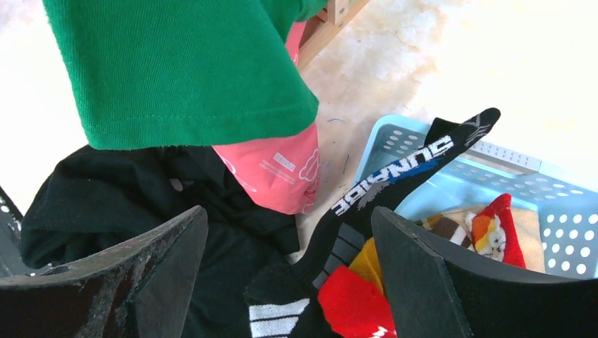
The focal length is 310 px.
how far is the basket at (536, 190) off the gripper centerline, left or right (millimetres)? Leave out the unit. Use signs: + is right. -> 234
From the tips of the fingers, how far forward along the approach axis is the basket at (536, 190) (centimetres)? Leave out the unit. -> 9.3
